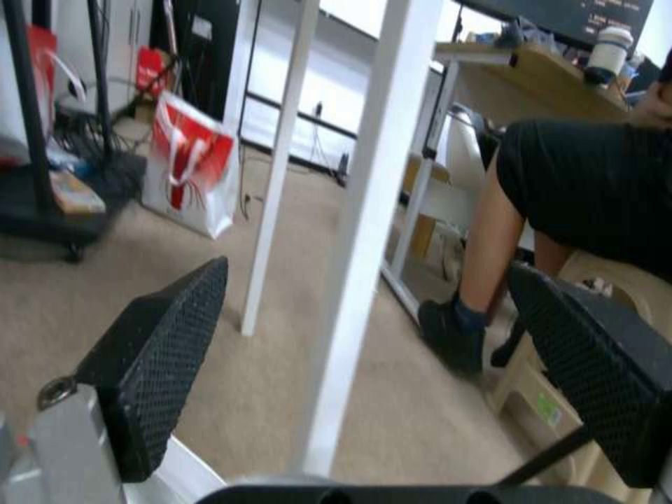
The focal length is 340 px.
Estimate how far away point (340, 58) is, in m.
2.899
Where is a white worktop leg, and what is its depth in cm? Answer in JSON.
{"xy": [409, 23], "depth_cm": 23.9}
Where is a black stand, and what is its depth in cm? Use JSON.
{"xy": [31, 214], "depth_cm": 82.6}
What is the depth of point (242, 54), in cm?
265.7
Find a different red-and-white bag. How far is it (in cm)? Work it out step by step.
Pixel: (190, 186)
Endpoints: (148, 157), (237, 172)
Size in pixels = √((237 − 148)² + (172 − 157)²) = 90 px
Real size ≈ 31.3 cm
Distance = focal length × real size / size in pixels = 340 × 31.3 / 90 = 118.2 cm
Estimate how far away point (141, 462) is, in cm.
7.1
